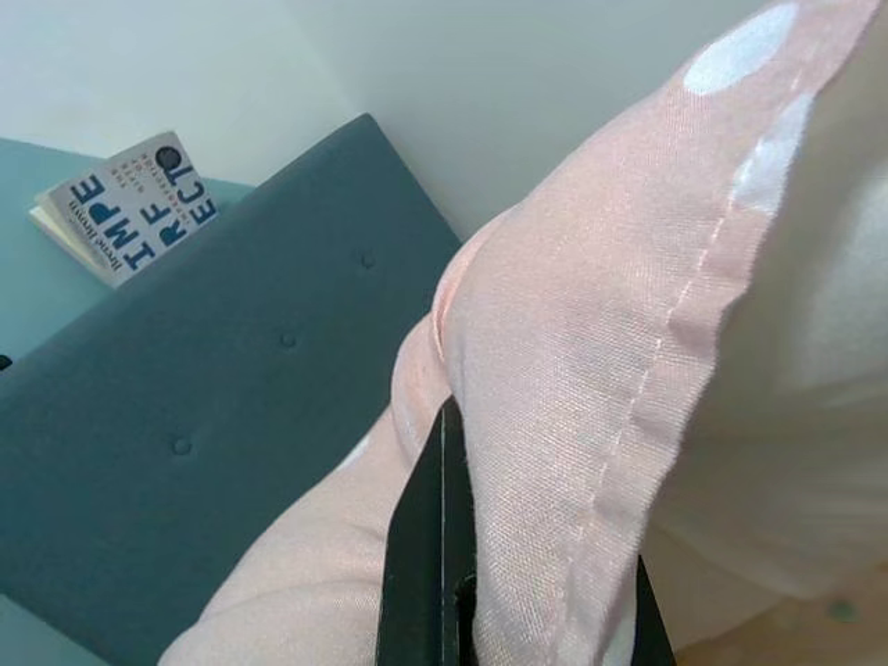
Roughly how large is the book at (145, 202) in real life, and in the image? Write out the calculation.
True size ≈ 19.3 cm
Opposite edges: (64, 248), (197, 173)
Size in pixels = sqrt((197 - 64)^2 + (248 - 173)^2) = 153 px
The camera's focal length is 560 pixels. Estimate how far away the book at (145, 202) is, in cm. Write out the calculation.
Depth = focal length * true size / size in pixels = 560 * 19.3 / 153 = 70.6 cm
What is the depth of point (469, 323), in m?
0.089
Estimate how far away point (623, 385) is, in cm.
6.8
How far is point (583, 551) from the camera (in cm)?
6.3
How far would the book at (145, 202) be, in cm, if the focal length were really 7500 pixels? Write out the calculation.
Depth = focal length * true size / size in pixels = 7500 * 19.3 / 153 = 946.1 cm
